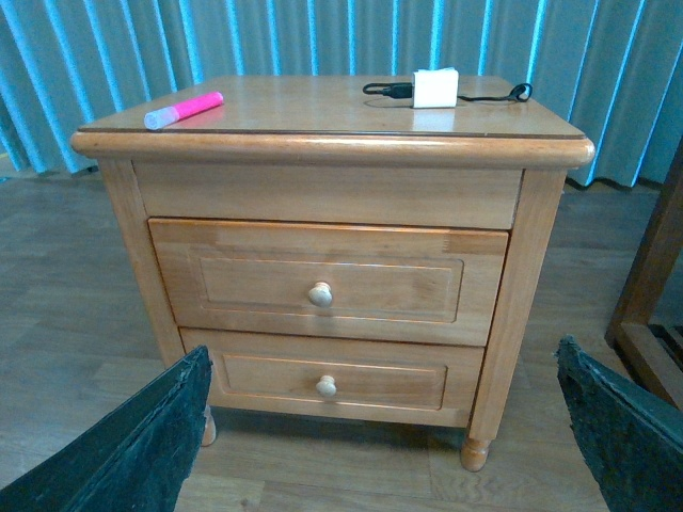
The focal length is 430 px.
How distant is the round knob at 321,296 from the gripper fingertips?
35.4 cm
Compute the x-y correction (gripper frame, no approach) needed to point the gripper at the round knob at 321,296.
3.1 cm to the left, 18.9 cm down
